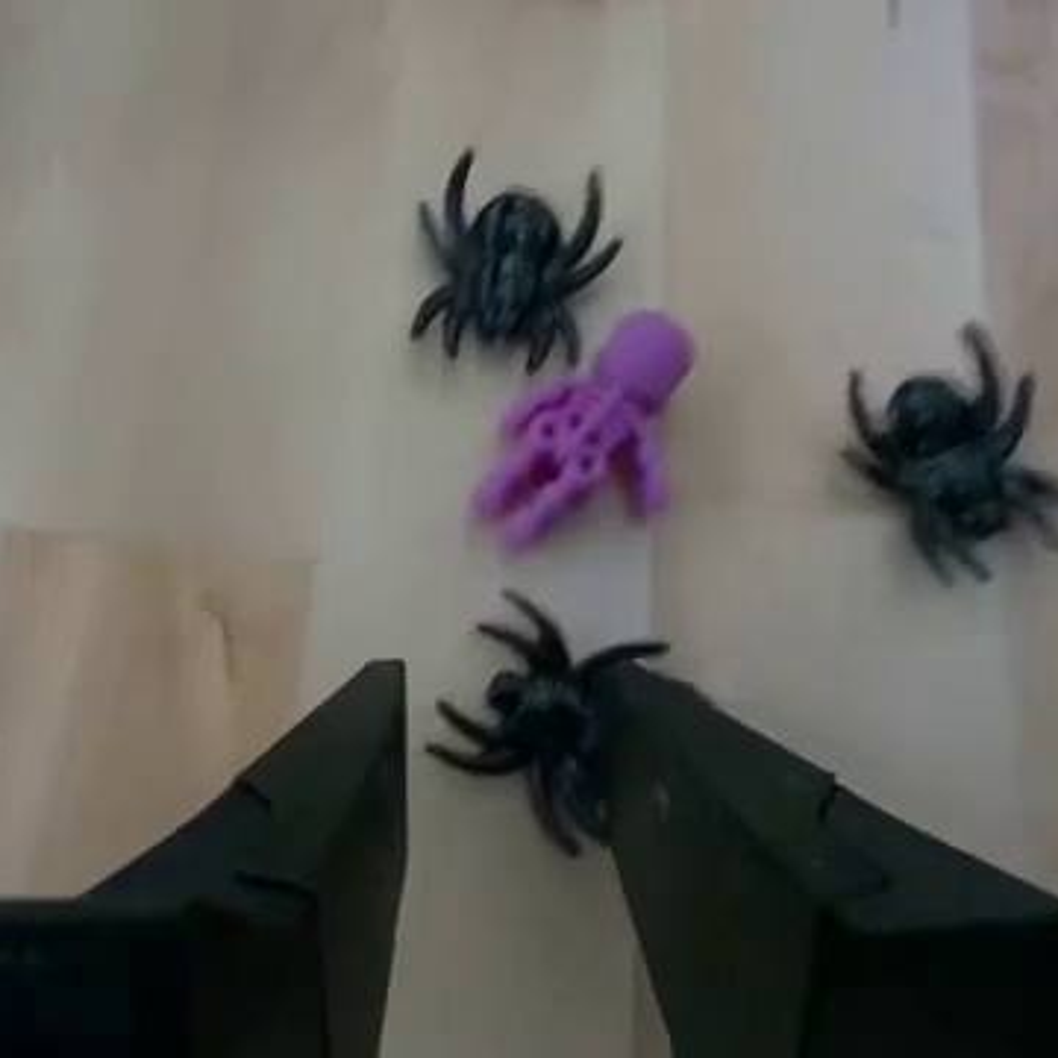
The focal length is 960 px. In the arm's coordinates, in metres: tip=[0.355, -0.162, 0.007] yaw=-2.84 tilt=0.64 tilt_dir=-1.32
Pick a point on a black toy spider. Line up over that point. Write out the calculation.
Black toy spider: pixel (518, 268)
Where the gripper would land: (501, 710)
Gap right in the image: about 0.003 m
Gap up in the image: about 0.060 m
Image right, in the arm's axes = (cos(yaw), sin(yaw)) = (cos(-2.84), sin(-2.84)) = (-0.955, -0.297)
Image up, in the arm's axes = (-sin(yaw), cos(yaw)) = (0.297, -0.955)
Move = gap right * image right + gap up * image up = 0.003 * (-0.955, -0.297) + 0.060 * (0.297, -0.955) = (0.015, -0.058) m
Target = tip + move = (0.355, -0.162) + (0.015, -0.058) = (0.370, -0.220) m
Distance to move = sqrt(0.015^2 + (-0.058)^2) = 0.060 m
Lined up already (within 0.02 m)? 0.060 >= 0.02, so no
